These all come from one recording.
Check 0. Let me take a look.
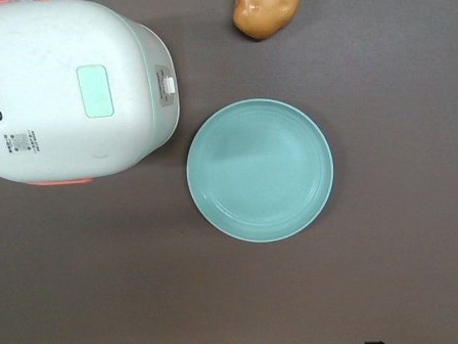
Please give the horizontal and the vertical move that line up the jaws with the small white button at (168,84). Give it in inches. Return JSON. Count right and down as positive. {"right_in": -4.5, "down_in": -5.9}
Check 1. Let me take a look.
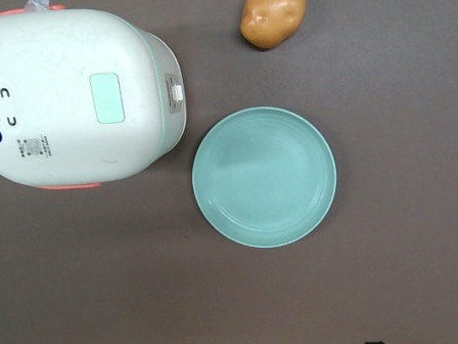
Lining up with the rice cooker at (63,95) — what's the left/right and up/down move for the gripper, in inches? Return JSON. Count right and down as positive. {"right_in": -7.3, "down_in": -4.9}
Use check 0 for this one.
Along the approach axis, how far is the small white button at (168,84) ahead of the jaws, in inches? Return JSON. {"result_in": 12.1}
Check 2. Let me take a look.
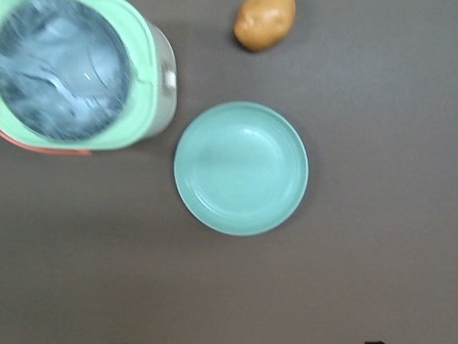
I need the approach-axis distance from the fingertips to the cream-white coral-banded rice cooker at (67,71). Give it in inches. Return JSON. {"result_in": 10.1}
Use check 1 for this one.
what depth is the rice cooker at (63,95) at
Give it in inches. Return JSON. {"result_in": 14.0}
